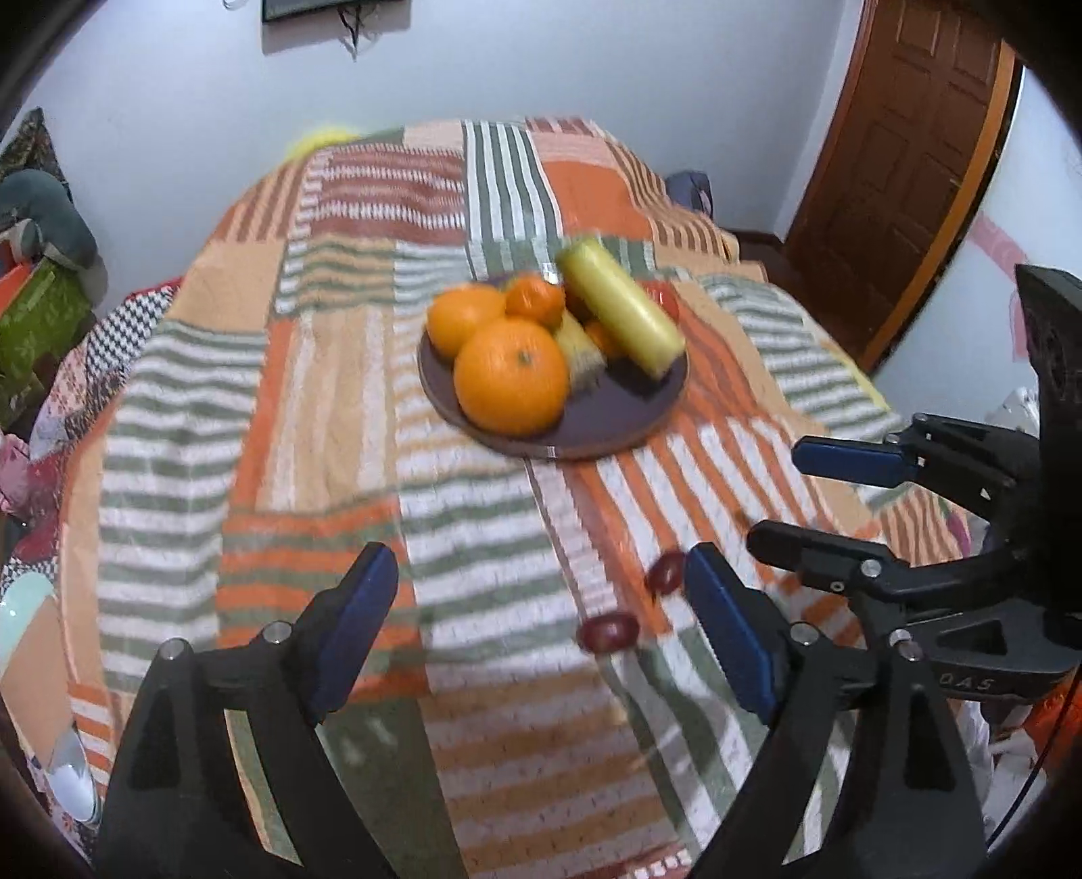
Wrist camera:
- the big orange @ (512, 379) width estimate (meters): 0.062
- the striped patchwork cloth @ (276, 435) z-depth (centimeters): 23.7
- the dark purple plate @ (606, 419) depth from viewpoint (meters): 0.261
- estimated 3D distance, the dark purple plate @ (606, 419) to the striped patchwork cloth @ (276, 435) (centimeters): 22.0
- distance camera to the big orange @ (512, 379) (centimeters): 21.2
